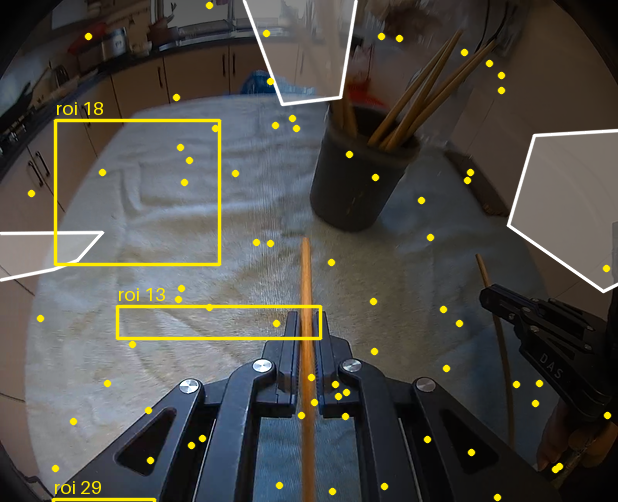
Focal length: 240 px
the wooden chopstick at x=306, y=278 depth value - 15 centimeters
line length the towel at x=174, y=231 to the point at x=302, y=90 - 63 centimeters
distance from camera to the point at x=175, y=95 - 95 centimeters
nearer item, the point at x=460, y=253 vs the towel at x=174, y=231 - The towel at x=174, y=231
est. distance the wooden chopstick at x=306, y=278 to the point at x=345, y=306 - 6 centimeters
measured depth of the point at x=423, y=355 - 17 centimeters
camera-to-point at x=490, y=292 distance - 15 centimeters
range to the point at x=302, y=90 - 59 centimeters
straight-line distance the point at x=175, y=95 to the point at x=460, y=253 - 148 centimeters
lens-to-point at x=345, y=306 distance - 19 centimeters
